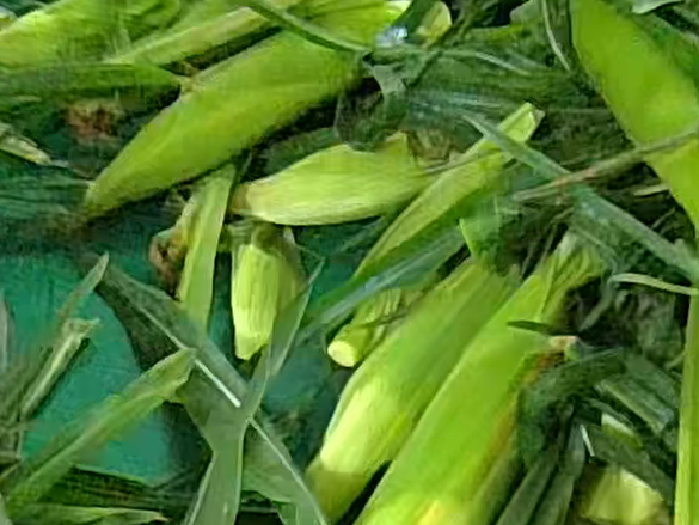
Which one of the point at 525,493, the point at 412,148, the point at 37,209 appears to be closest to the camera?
the point at 525,493

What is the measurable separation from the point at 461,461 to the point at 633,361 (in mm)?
99

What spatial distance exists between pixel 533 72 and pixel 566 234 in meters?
0.117

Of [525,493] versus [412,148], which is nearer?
[525,493]

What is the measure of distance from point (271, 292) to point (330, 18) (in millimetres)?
192

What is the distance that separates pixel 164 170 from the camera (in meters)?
0.640

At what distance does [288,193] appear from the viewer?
24.70 inches

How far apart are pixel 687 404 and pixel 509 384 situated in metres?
0.086

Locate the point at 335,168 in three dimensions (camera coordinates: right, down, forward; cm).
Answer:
(-0.9, -6.2, 60.9)

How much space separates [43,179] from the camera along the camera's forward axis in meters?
0.662

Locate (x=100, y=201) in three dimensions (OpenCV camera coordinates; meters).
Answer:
(-0.172, -0.042, 0.638)

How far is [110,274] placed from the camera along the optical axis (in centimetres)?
62.3

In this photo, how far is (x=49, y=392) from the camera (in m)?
0.572

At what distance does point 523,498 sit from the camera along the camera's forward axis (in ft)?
1.537

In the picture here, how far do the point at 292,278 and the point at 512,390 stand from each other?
0.214m

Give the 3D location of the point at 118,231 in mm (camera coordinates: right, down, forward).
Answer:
(-162, -22, 648)

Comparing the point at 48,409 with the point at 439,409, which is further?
the point at 48,409

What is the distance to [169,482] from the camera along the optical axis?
533 millimetres

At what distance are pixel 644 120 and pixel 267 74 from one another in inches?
10.23

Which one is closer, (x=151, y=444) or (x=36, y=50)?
(x=151, y=444)

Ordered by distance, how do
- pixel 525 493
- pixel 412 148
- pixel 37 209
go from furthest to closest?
pixel 37 209 → pixel 412 148 → pixel 525 493

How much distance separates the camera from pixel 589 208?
0.465 meters

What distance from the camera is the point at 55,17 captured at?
2.316ft
